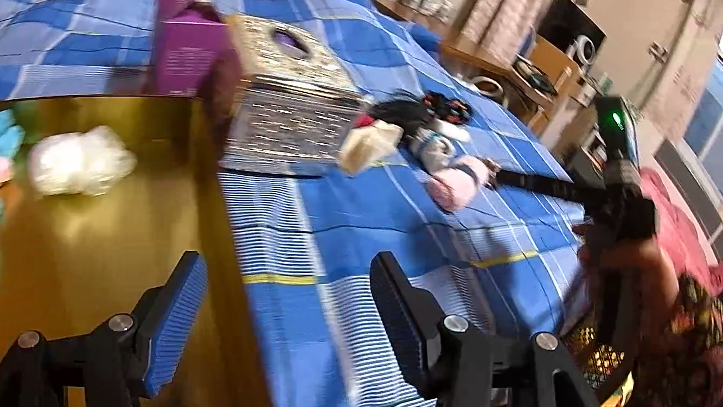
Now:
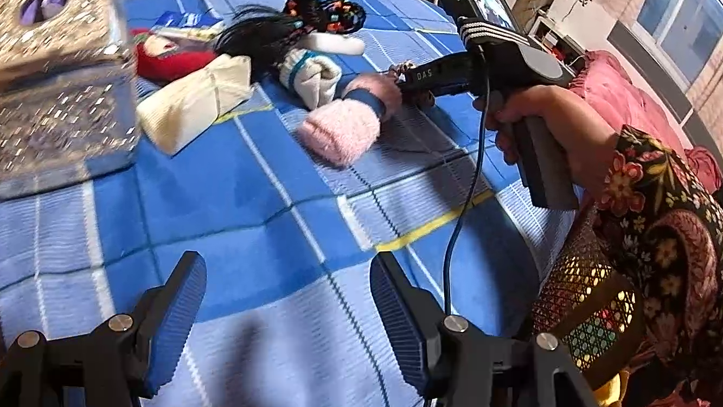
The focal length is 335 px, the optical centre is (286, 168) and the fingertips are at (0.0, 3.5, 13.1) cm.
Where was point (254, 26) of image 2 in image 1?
[404, 106]
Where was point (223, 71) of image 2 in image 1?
[385, 132]
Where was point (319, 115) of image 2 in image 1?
[441, 175]
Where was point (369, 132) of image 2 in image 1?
[469, 193]
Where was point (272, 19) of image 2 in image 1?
[415, 104]
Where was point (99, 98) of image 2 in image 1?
[339, 124]
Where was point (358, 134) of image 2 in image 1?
[464, 193]
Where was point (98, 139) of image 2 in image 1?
[320, 150]
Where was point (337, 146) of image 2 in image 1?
[452, 197]
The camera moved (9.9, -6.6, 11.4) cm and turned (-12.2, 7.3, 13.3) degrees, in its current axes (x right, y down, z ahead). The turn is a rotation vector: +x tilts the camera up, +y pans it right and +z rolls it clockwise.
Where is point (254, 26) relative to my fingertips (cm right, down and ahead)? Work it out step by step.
In image 1: (404, 106)
Lens distortion: too large to triangulate
Depth ≈ 30.1 cm
Right of the camera ≈ -3.2 cm
Down from the camera ≈ -13.7 cm
From the fingertips = (right, down, depth) - fingertips = (-3.2, -13.7, 30.1) - (0.0, 3.5, 13.1) = (-3.2, -17.2, 17.0) cm
If I closed now, would that point be between the fingertips? no
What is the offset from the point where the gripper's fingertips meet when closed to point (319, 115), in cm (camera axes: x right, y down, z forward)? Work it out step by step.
In image 1: (441, 175)
Lens distortion: too large to triangulate
Depth ≈ 25.9 cm
Right of the camera = (x - centre x) * depth / focal length = (319 - 286) * 25.9 / 335 = 2.6 cm
Down from the camera = (y - centre y) * depth / focal length = (115 - 168) * 25.9 / 335 = -4.1 cm
From the fingertips = (right, down, depth) - fingertips = (2.6, -4.1, 25.9) - (0.0, 3.5, 13.1) = (2.6, -7.6, 12.8) cm
If I closed now, would that point be between the fingertips? no
